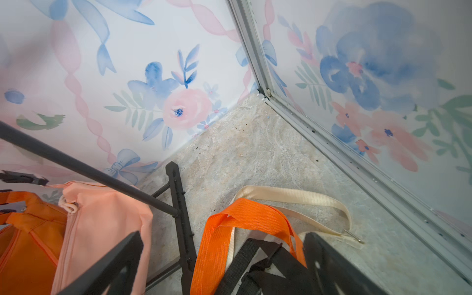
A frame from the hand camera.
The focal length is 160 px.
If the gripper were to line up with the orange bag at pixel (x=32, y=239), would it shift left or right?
left
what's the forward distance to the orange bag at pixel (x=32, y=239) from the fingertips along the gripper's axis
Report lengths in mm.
132 mm
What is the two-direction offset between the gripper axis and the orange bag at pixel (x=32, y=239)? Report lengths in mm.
352 mm to the left, 184 mm down
